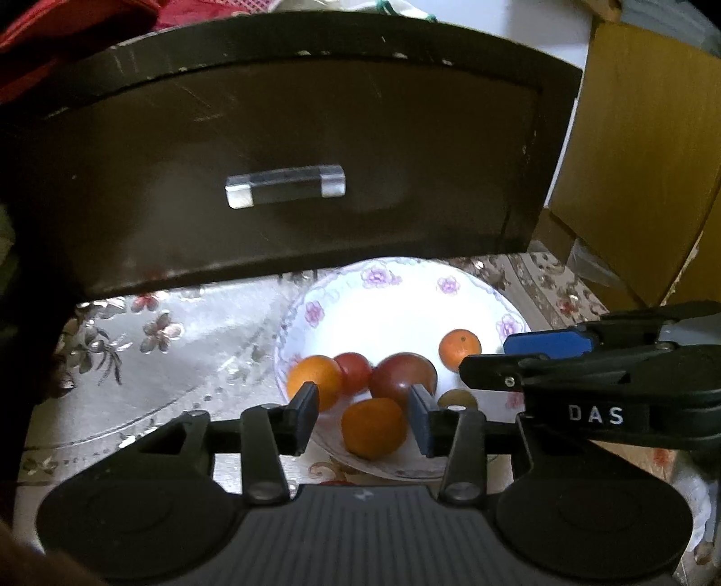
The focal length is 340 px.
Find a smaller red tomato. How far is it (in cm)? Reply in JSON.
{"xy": [354, 372], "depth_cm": 19.8}
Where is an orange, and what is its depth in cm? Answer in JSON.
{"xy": [373, 427], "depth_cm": 16.2}
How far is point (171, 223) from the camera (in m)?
0.237
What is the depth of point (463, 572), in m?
0.039
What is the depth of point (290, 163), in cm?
23.2
